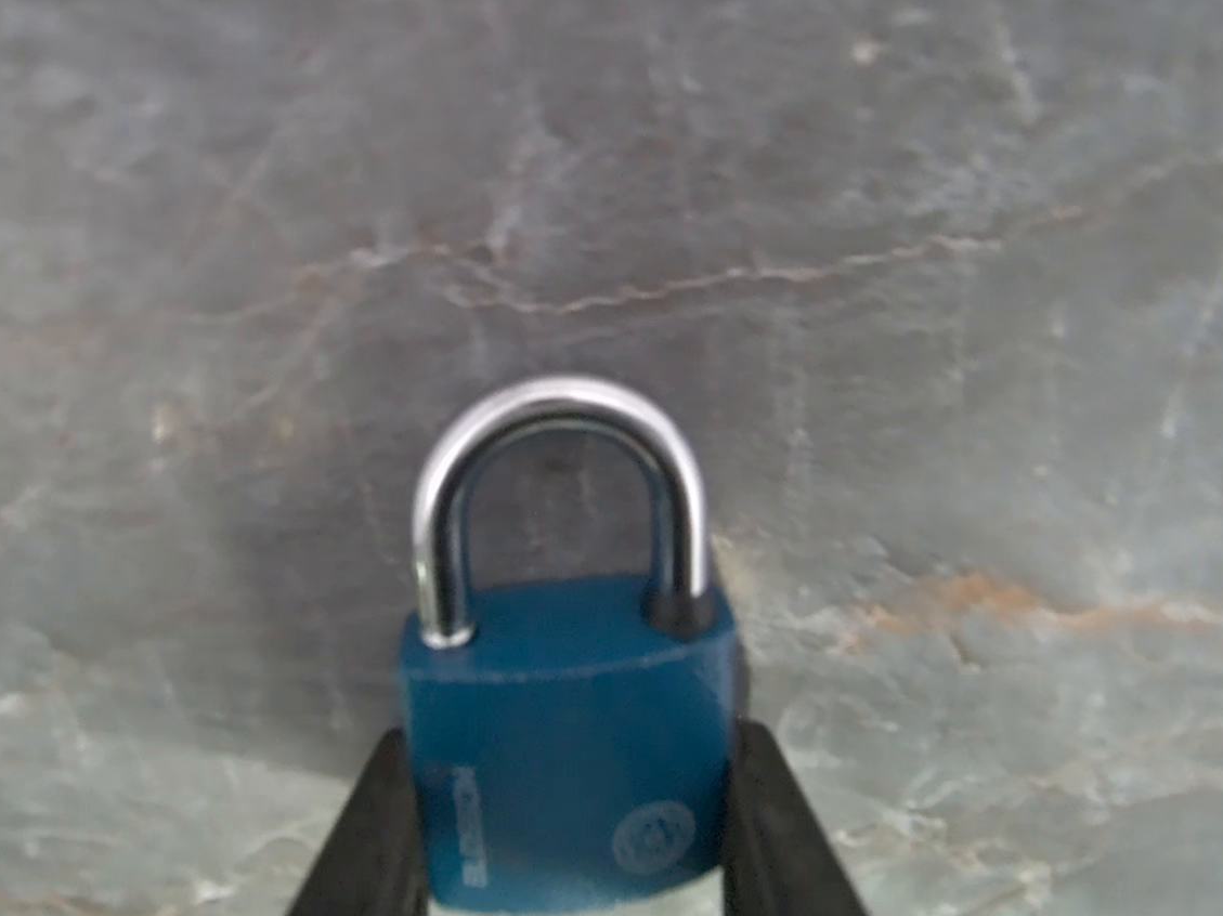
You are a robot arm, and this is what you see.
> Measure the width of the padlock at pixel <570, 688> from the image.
Probably around 3.5cm.
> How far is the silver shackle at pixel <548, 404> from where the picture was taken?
Around 7.8cm.
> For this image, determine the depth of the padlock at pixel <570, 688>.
Around 7.2cm.
